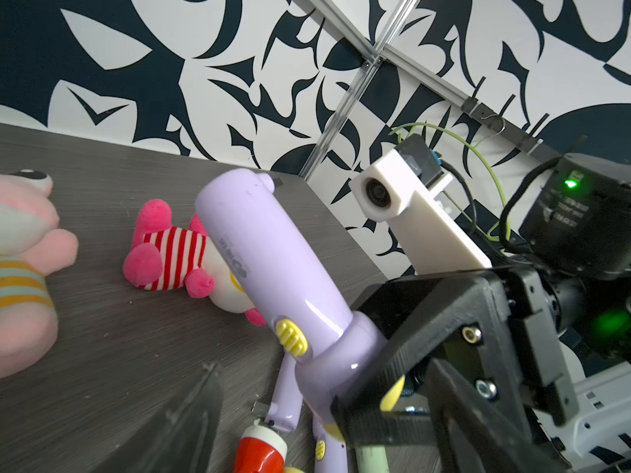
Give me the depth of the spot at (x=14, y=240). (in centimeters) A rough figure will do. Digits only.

23

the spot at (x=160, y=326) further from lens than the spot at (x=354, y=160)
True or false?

false

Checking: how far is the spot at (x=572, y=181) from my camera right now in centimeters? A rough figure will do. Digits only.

15

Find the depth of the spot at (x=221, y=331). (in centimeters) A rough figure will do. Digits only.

36

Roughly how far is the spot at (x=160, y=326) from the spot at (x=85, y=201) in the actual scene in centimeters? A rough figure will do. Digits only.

22

